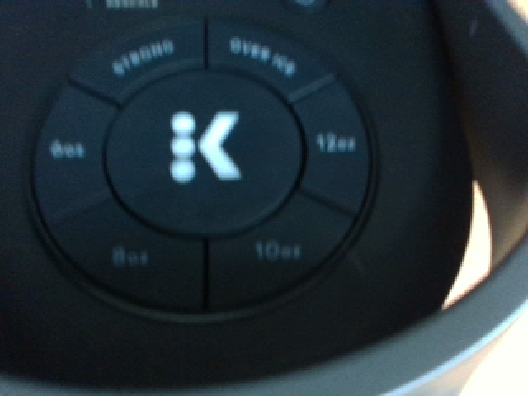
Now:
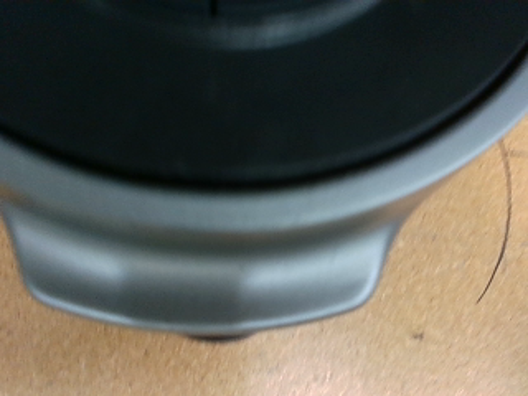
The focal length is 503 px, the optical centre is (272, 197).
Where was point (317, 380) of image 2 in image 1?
out of view
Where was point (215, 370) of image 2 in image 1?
out of view
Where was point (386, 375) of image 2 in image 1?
out of view
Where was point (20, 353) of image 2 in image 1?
out of view
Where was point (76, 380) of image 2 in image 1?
out of view
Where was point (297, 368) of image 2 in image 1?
out of view
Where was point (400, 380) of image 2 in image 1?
out of view
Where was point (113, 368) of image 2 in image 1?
out of view
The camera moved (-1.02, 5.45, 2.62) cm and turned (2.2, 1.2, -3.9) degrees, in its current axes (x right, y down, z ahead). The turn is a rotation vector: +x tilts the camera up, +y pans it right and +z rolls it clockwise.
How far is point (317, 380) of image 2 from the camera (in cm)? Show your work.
Match in image 1: out of view, so can't triangulate
Depth ~ 34.8 cm
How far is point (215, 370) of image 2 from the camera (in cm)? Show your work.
Match in image 1: out of view, so can't triangulate
Depth ~ 34.4 cm
